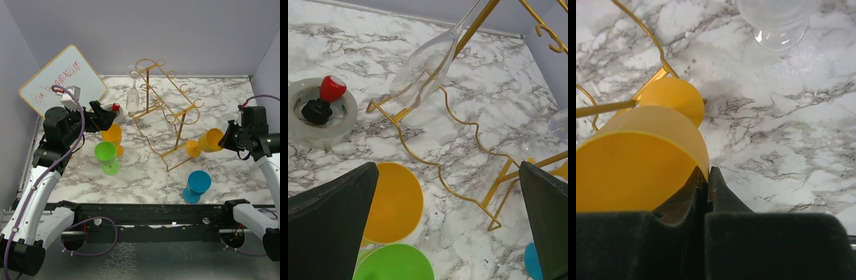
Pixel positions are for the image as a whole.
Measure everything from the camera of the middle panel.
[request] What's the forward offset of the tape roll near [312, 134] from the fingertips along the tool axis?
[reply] About 150 mm
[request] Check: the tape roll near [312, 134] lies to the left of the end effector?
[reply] Yes
